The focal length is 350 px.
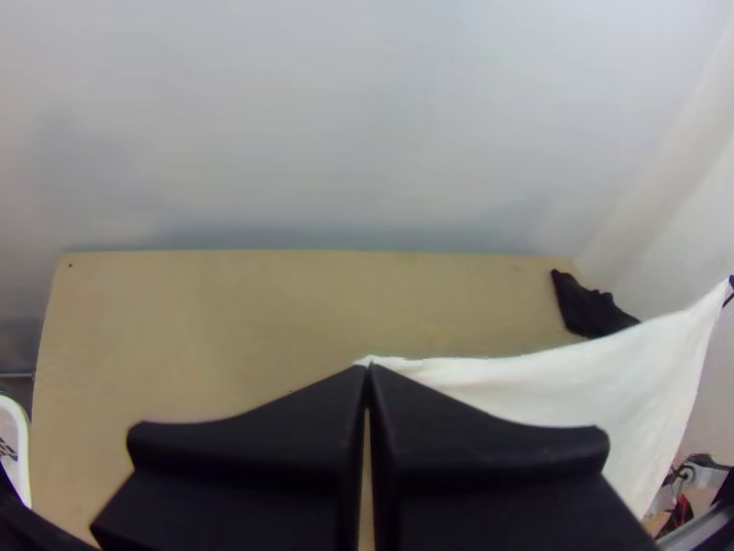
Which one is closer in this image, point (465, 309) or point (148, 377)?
point (148, 377)

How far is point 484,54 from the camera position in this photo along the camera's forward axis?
0.433m

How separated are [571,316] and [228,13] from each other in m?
0.823

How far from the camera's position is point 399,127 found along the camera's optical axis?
1.632 ft

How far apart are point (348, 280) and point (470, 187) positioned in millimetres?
311

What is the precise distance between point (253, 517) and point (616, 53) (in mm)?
843

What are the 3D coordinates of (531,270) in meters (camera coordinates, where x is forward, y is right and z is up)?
(0.808, 0.408, 0.013)

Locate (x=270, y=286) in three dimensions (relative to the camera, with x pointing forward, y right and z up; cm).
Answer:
(49.8, -14.0, -1.5)

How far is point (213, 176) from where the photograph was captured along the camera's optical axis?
0.443 metres

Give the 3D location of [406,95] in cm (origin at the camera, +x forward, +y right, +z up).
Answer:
(45.7, 5.6, 25.8)

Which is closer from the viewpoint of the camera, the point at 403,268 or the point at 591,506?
the point at 591,506

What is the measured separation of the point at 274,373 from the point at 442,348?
261mm

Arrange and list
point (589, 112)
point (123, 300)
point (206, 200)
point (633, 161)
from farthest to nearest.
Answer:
point (633, 161) → point (589, 112) → point (206, 200) → point (123, 300)

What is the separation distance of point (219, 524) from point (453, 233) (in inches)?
30.01

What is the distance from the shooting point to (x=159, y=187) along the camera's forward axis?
41.7 cm

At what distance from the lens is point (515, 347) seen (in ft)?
1.940

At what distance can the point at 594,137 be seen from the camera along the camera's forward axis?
0.670m

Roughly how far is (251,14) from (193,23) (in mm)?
67

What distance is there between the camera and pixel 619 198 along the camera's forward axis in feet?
3.154

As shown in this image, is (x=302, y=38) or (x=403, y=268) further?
(x=403, y=268)

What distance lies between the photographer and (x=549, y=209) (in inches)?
32.88

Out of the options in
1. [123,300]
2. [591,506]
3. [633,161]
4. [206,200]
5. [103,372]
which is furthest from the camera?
[633,161]

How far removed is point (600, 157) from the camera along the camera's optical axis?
74.1 cm
